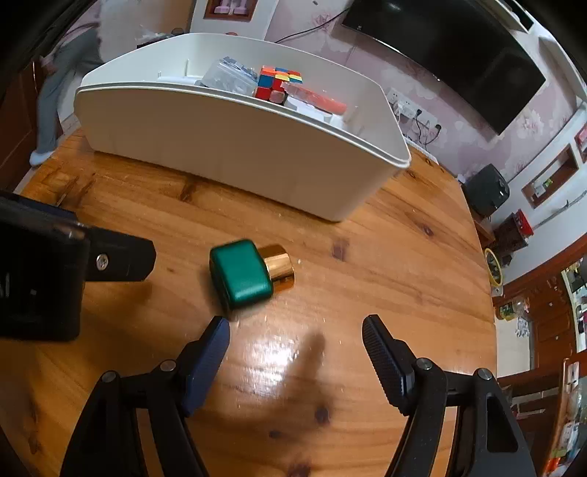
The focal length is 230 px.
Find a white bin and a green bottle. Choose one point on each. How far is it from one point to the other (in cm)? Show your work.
White bin: at (253, 144), depth ≈ 13.0 cm
Green bottle: at (245, 274), depth ≈ 11.0 cm
Difference across the image ≈ 8.1 cm
Depth difference = 13.0 - 11.0 = 2.0 cm
Total distance = sqrt(difference across the image^2 + depth difference^2) = sqrt(8.1^2 + 2.0^2) = 8.3 cm
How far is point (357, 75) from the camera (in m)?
0.233
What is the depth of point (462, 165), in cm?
108.4
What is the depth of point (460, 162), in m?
1.073
